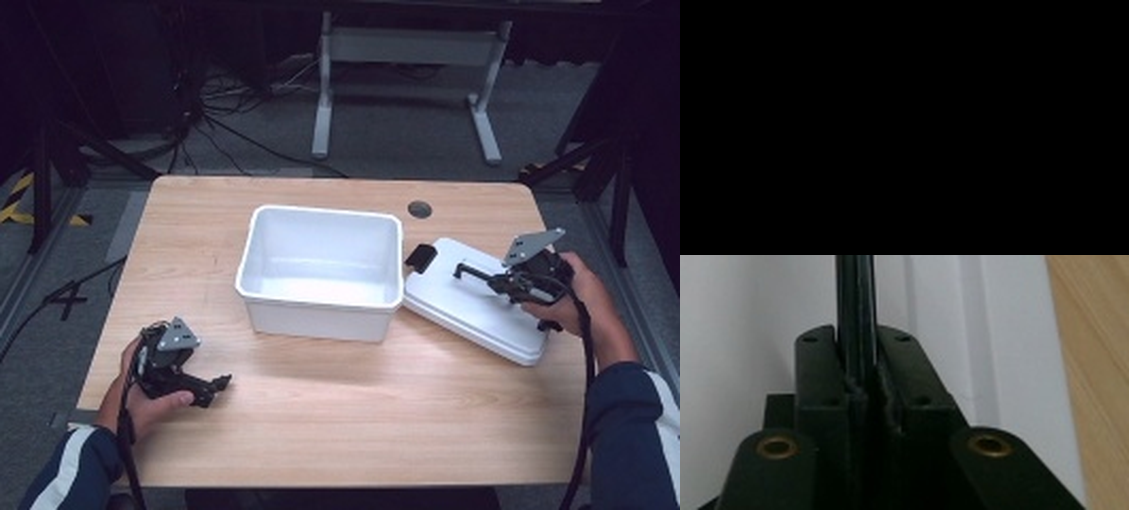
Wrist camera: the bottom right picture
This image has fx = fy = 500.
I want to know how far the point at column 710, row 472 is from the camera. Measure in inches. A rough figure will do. Its depth is about 6 inches.
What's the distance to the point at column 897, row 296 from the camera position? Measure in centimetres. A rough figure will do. That's 19 centimetres.
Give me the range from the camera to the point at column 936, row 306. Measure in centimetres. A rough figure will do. Approximately 20 centimetres.
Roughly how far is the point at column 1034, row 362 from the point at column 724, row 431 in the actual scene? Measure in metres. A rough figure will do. Roughly 0.12 metres.
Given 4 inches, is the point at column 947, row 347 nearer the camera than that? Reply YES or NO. NO
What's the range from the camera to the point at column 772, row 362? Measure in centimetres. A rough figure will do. Close to 16 centimetres.
